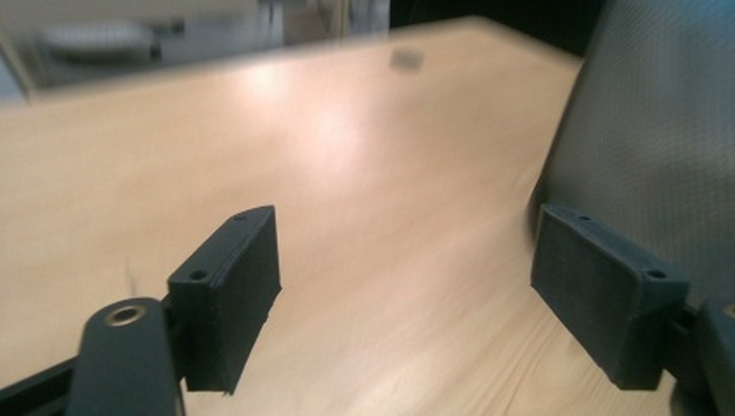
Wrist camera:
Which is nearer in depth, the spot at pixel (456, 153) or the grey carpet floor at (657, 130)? grey carpet floor at (657, 130)
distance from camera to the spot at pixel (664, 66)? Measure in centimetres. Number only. 19.7
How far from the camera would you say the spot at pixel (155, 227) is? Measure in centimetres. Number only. 27.2
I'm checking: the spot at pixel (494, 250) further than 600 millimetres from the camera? no
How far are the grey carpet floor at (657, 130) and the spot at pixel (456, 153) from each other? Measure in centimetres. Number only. 18.9
